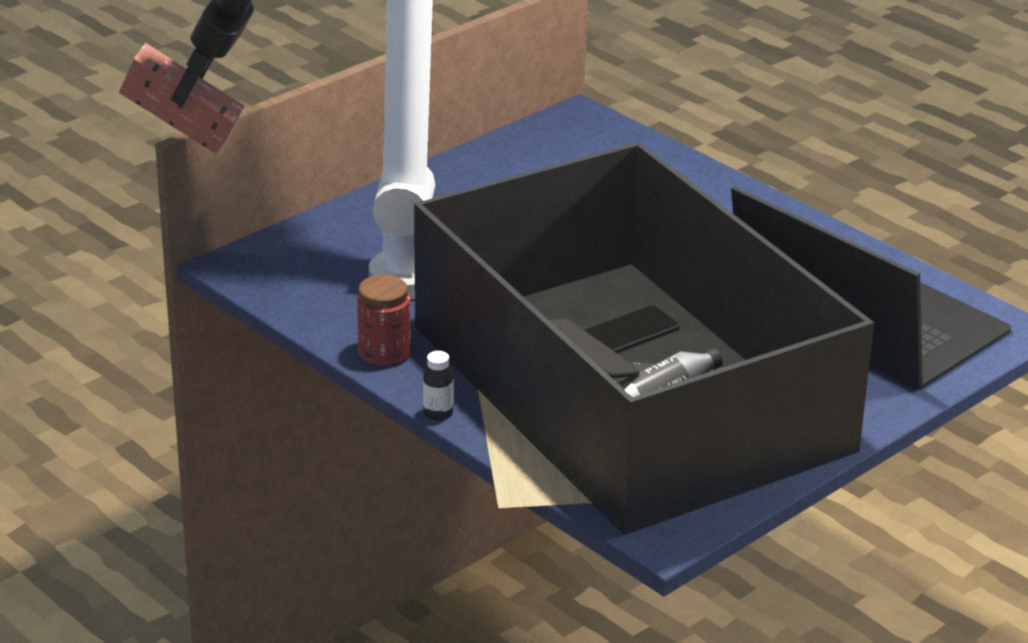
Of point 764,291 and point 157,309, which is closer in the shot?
point 764,291

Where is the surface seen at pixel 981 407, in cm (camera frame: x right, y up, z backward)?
(101.7, -18.8, -522.3)

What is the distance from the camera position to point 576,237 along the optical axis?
12.391ft

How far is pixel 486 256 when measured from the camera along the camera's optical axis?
3700 millimetres

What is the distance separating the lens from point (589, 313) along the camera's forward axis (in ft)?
12.28

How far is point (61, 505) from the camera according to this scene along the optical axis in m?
4.88

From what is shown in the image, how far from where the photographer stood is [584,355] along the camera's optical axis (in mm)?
3245

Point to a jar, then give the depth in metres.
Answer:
(383,320), 3.561 metres

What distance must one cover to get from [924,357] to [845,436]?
0.29m

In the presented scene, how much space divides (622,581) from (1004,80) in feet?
8.08

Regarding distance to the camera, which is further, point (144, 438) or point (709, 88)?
point (709, 88)

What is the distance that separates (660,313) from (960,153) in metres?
2.67

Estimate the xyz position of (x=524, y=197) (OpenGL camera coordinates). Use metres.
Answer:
(0.017, 0.190, -3.682)

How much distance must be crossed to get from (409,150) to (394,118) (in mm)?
57

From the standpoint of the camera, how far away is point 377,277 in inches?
141.64

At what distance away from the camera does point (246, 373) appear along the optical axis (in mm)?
4066

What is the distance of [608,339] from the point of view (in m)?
3.66

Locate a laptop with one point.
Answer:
[879,296]

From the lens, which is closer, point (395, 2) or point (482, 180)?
point (395, 2)
